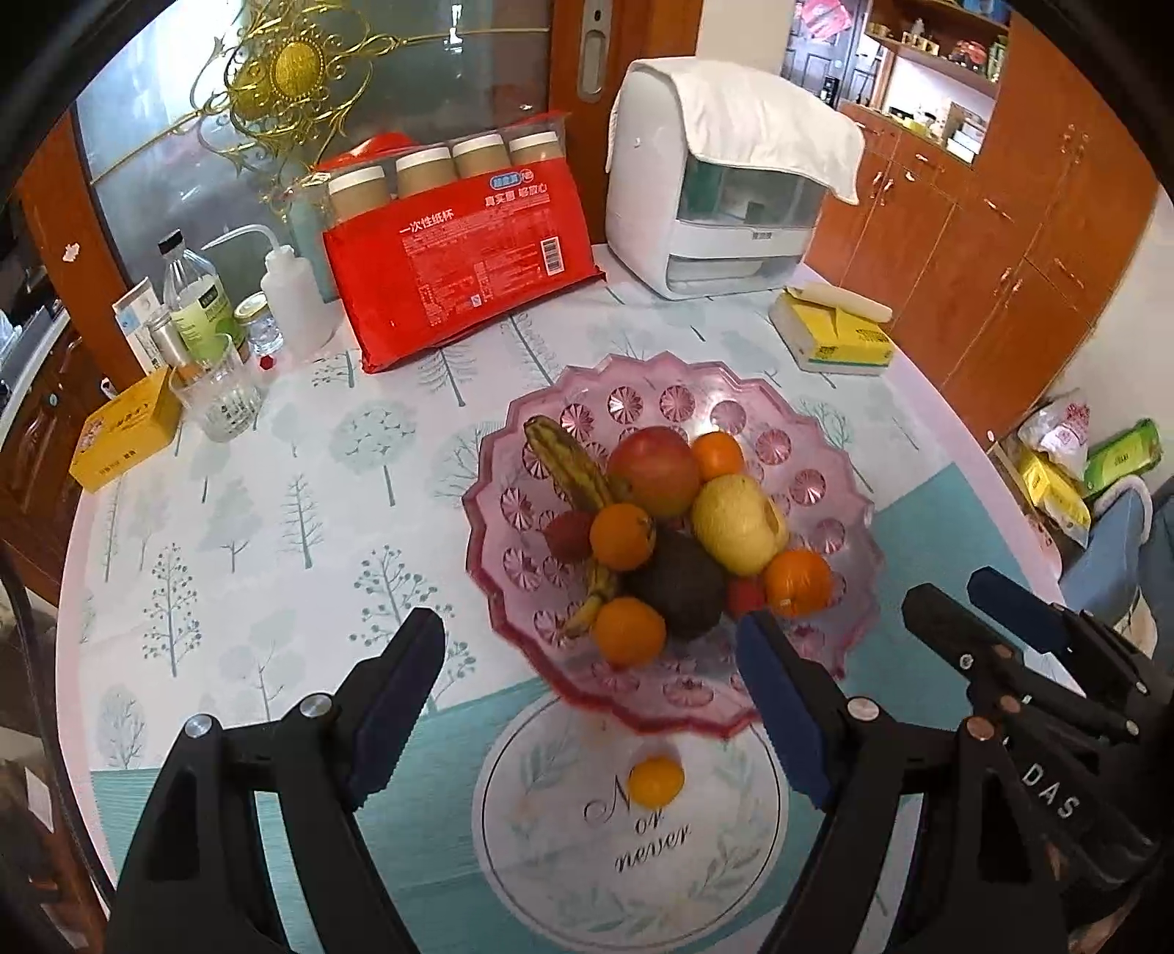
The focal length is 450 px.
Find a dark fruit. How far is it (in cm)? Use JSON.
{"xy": [569, 534], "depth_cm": 27.9}
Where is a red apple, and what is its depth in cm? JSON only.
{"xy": [654, 472], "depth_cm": 29.4}
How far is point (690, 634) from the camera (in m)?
0.258
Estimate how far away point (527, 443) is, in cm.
30.6
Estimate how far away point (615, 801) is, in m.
0.233
